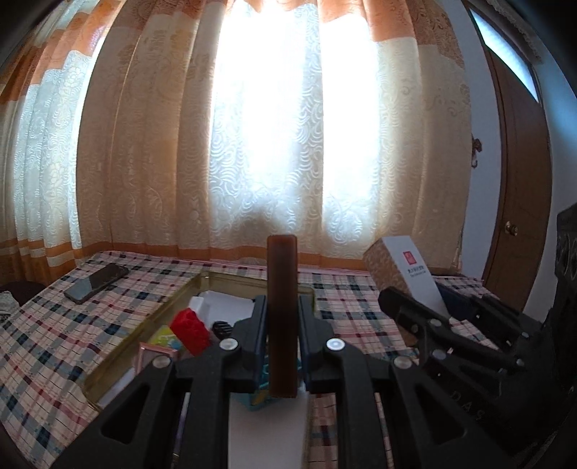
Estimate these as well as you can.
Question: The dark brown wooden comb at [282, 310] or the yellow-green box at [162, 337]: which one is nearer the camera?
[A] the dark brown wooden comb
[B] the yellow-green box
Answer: A

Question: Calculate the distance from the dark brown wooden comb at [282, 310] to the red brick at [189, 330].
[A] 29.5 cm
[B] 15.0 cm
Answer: B

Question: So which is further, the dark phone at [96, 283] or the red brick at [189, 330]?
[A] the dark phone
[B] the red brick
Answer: A

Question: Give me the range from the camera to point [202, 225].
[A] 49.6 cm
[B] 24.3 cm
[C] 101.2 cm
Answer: A

